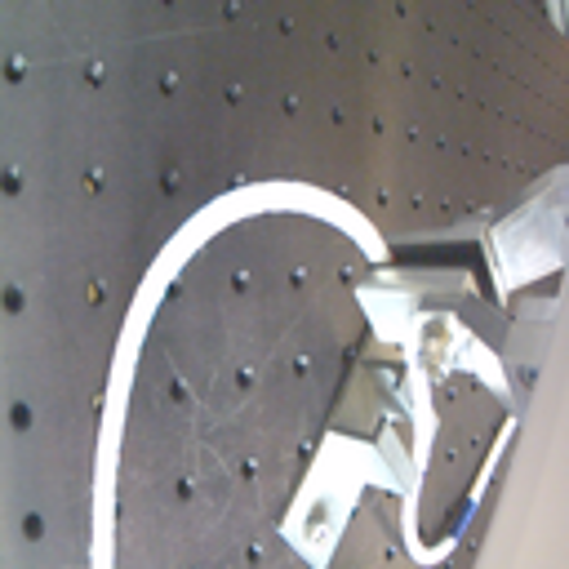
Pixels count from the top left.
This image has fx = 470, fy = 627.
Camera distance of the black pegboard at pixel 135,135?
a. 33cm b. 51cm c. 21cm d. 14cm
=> d
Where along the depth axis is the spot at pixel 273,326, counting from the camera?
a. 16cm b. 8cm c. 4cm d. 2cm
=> a
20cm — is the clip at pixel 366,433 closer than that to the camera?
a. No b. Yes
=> b
